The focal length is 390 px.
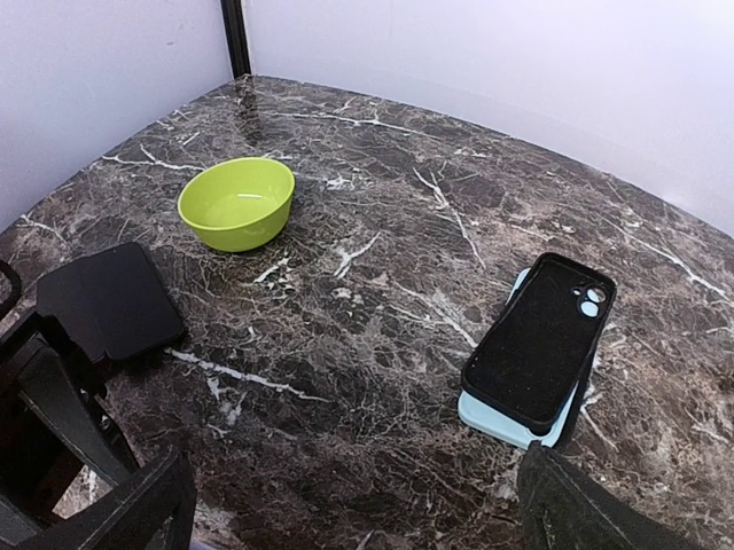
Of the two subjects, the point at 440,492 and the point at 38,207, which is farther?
the point at 38,207

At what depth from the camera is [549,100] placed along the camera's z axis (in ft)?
1.569

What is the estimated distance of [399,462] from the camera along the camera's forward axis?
0.238m

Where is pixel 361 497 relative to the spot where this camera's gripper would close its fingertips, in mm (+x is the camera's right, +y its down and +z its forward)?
(3, 88, 128)

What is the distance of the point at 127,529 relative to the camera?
62mm

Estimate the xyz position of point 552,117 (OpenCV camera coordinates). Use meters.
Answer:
(0.285, -0.231, 0.493)

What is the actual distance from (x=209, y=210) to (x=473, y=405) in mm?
307

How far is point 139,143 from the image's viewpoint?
0.539 m

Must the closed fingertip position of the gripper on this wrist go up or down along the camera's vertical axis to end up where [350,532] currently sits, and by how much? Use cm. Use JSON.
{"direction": "down", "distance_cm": 10.6}

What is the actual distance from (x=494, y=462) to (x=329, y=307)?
0.177 metres

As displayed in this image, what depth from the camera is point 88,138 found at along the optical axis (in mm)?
527

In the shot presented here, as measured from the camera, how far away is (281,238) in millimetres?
379

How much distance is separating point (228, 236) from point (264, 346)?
0.326 ft

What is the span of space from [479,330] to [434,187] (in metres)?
0.192

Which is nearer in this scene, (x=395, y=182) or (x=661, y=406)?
(x=661, y=406)

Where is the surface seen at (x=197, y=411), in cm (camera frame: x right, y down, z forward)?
(-11.6, 9.9, 26.0)

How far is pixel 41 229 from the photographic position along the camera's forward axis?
408 mm

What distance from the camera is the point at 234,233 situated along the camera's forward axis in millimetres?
320

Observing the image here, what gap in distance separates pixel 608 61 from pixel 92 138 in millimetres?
794

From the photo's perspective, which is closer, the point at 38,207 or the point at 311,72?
the point at 38,207

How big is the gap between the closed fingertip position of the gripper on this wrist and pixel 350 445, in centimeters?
16.4

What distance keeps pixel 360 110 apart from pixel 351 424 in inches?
18.67

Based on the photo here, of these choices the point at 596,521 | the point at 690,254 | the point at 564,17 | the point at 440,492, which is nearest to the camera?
the point at 596,521

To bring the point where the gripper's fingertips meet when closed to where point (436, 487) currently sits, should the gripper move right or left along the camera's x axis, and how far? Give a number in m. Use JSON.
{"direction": "right", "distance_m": 0.051}

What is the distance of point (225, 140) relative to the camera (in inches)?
20.43

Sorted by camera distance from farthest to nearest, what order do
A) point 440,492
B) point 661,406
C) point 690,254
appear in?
point 690,254 → point 661,406 → point 440,492

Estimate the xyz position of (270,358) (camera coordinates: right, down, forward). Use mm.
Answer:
(-66, 62, 291)
